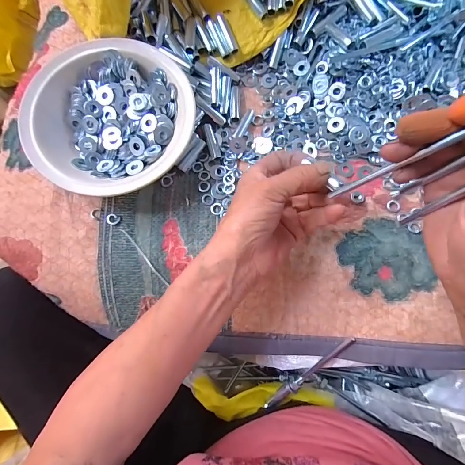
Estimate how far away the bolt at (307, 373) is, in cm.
33.3
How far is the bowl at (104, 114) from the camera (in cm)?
31.4
